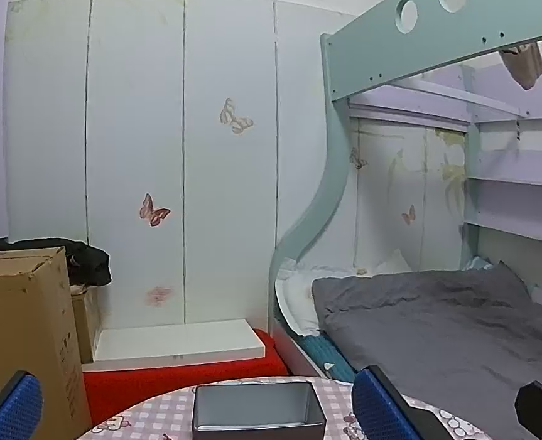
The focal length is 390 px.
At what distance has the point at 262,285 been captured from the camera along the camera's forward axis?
169.5cm

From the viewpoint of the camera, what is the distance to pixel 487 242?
193.3 cm

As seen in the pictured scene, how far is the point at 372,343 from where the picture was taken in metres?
1.160

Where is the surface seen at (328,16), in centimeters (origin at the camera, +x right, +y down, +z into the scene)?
(31.1, -96.9, 166.2)

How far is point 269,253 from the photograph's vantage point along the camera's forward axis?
1689 mm

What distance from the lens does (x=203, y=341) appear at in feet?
4.678

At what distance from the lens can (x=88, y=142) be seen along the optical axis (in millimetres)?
1407

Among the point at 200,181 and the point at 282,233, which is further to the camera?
the point at 282,233

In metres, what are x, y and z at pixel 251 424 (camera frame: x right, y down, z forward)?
(-0.017, 0.261, 0.450)

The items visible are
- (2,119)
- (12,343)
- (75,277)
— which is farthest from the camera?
(2,119)

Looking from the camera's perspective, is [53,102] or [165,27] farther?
[165,27]

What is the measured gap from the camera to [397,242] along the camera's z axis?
187.3 centimetres

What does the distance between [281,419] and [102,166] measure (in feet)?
4.221

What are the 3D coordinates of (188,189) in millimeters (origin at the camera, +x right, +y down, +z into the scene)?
(-330, -125, 1553)

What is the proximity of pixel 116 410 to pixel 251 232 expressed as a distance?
0.904 metres

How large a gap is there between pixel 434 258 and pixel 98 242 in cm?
165.8

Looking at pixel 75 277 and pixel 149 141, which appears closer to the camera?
pixel 75 277

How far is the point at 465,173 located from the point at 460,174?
0.046 m

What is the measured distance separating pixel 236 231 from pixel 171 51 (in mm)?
812

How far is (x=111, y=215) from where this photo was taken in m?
1.467

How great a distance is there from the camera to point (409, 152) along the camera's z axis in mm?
1843

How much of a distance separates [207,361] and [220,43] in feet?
4.200

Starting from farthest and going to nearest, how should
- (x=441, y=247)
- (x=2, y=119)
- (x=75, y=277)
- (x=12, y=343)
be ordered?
(x=441, y=247) > (x=2, y=119) > (x=75, y=277) > (x=12, y=343)
